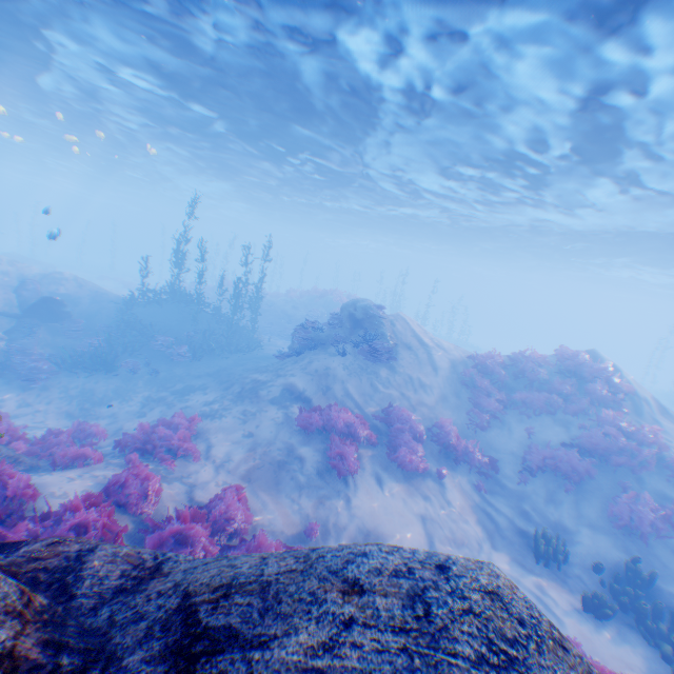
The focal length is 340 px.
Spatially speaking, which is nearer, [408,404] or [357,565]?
[357,565]

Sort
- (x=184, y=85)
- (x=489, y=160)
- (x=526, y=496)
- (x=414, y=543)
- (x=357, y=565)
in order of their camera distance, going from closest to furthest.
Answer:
(x=357, y=565) → (x=414, y=543) → (x=526, y=496) → (x=184, y=85) → (x=489, y=160)

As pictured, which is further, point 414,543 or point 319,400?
point 319,400

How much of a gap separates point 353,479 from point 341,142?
659 inches

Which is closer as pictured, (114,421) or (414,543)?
(414,543)

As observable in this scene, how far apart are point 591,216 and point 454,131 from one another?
1377cm

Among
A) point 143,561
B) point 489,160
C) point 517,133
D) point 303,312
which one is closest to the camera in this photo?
point 143,561

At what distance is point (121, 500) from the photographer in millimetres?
6543

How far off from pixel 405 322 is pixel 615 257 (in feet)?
93.4

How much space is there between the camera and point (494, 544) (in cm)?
977

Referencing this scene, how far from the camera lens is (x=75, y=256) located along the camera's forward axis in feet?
217

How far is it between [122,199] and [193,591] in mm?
82751

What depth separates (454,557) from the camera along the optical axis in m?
2.86

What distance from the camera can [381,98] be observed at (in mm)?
13078

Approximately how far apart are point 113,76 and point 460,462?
22.6m

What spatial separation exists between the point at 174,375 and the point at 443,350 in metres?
13.4

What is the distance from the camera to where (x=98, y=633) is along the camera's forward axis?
2.36m

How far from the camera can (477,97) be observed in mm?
11828

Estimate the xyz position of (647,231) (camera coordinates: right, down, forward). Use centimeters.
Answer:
(2088, -713, 2269)

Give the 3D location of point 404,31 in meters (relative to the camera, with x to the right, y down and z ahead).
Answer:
(1.91, -8.60, 9.47)

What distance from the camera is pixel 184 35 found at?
11.6 m

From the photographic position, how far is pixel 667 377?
192 feet

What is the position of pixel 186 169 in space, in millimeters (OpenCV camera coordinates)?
(-13784, -15428, 30953)
